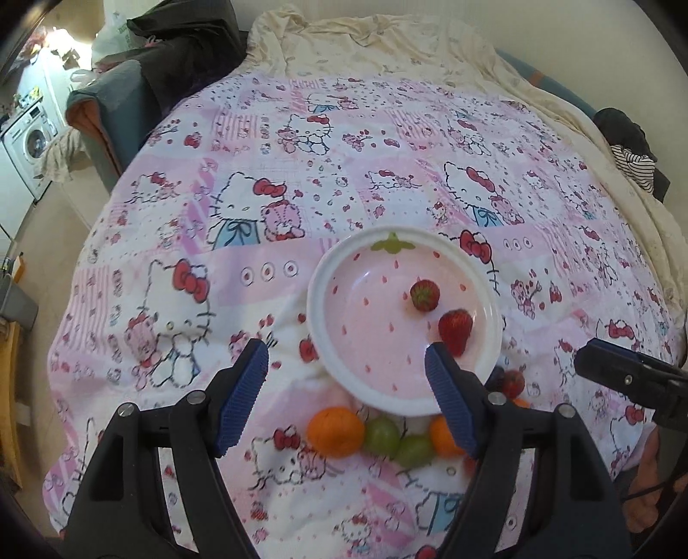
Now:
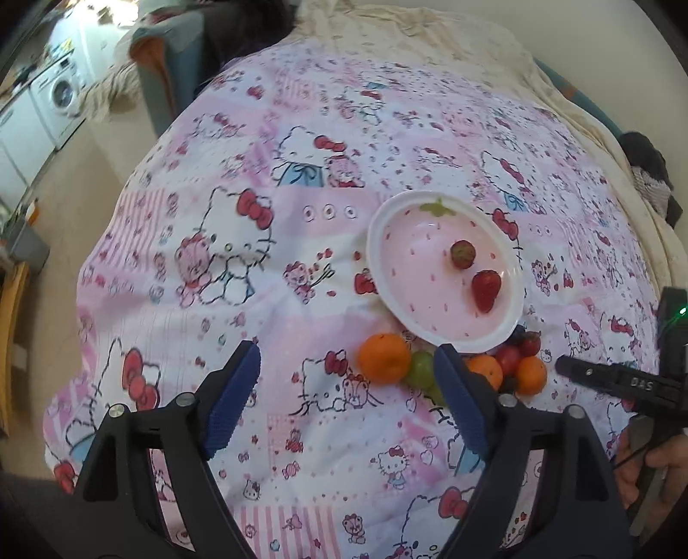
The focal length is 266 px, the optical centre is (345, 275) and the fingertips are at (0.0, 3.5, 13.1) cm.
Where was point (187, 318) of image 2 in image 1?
[141, 402]
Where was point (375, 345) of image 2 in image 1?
[321, 424]
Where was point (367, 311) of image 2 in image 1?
[314, 381]
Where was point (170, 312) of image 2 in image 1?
[127, 395]
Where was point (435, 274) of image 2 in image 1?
[394, 322]
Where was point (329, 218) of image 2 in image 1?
[268, 279]
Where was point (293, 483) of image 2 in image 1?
[263, 546]
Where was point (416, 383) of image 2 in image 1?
[377, 450]
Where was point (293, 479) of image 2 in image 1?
[263, 543]
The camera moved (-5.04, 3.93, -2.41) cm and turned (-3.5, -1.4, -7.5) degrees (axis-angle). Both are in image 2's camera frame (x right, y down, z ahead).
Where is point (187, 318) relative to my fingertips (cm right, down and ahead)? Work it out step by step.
Same point in image 1: (141, 402)
Lens distortion: too large to triangulate
Depth by eye ≈ 19.0 cm
Right of the camera ≈ -13.1 cm
Down from the camera ≈ 3.6 cm
From the fingertips = (right, down, depth) - fingertips = (-13.1, 3.6, 19.0) - (0.0, 3.5, 13.1) = (-13.1, 0.1, 5.9) cm
Between the fingers? no
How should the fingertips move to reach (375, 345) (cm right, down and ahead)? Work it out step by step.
Same point in image 1: (321, 424)
Lens distortion: too large to triangulate
Depth by eye ≈ 20.0 cm
Right of the camera = (x - centre x) · depth / focal length = (375 - 345) · 20.0 / 266 = 2.3 cm
Down from the camera = (y - centre y) · depth / focal length = (345 - 275) · 20.0 / 266 = 5.3 cm
From the fingertips = (right, down, depth) - fingertips = (2.3, 5.3, 20.0) - (0.0, 3.5, 13.1) = (2.3, 1.8, 6.9) cm
Between the fingers? no
